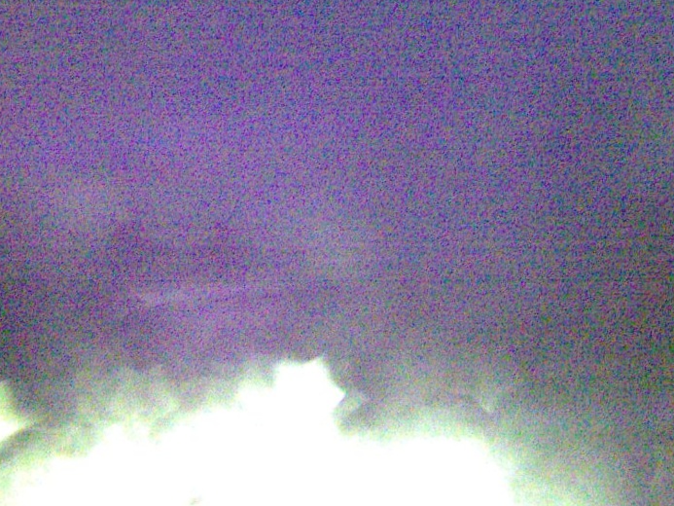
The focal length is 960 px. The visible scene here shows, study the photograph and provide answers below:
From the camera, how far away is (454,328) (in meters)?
12.5

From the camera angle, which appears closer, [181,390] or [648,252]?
[181,390]

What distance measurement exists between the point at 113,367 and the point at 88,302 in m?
1.21

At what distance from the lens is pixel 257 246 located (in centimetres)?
1090

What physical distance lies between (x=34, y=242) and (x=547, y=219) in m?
9.58

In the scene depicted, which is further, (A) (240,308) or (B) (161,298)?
(A) (240,308)

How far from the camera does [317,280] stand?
470 inches

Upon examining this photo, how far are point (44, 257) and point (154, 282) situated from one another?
1605mm

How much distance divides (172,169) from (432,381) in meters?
4.23

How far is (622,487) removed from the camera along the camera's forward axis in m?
5.40

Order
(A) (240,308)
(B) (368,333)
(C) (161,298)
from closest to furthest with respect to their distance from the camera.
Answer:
(C) (161,298)
(A) (240,308)
(B) (368,333)

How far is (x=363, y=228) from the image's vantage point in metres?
11.7

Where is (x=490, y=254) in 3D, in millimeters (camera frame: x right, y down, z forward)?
(1952, 39, 12633)

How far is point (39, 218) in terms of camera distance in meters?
10.6

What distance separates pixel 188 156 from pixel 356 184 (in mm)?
2106

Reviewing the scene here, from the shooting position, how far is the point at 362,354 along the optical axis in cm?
1206

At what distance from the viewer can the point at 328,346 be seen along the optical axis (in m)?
11.8

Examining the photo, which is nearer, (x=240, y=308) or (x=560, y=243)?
(x=240, y=308)

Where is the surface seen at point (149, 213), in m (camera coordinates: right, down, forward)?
(-2.09, -0.42, 10.63)

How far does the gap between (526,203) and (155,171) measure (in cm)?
748

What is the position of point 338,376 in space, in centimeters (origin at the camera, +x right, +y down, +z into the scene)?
(1, 142, 1144)

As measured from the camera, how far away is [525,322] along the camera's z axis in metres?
14.8

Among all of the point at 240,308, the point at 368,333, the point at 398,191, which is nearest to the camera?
the point at 240,308
